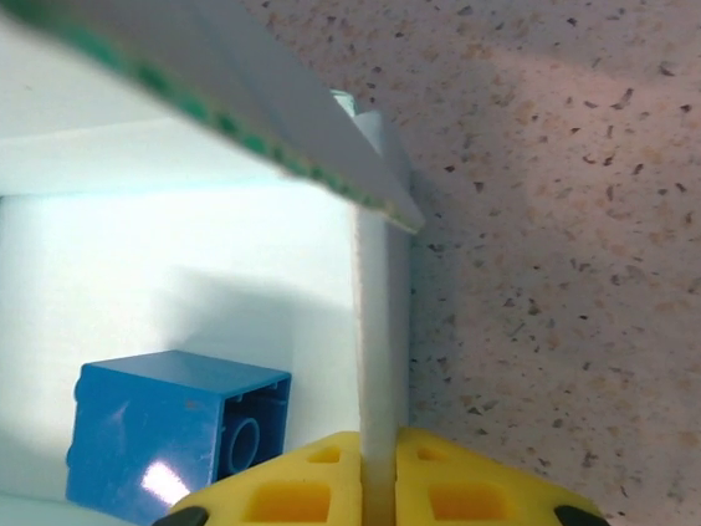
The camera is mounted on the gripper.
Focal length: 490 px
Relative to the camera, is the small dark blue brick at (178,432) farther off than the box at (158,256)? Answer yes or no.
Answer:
No.
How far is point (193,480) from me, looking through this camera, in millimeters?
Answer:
102 mm.
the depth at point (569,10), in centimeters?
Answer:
11.4 cm.
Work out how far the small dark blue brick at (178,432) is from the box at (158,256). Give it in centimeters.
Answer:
5.9 cm.
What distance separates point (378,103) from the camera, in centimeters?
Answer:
12.9 cm.
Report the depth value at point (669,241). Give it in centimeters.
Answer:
10.3 cm.
